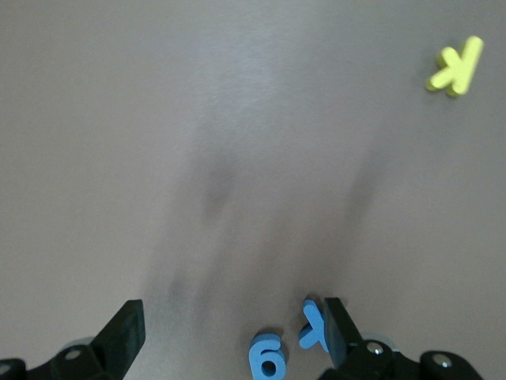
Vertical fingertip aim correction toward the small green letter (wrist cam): Up
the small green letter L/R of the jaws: Right
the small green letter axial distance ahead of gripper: 2.4 cm
